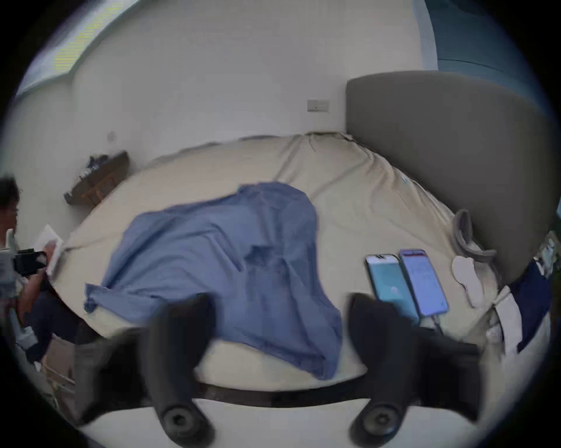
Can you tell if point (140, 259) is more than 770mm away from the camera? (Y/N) N
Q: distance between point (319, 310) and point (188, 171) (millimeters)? 932mm
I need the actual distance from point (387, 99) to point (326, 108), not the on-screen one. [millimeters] 664mm
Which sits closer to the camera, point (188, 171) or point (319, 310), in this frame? point (319, 310)
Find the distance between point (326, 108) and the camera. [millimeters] 1129mm
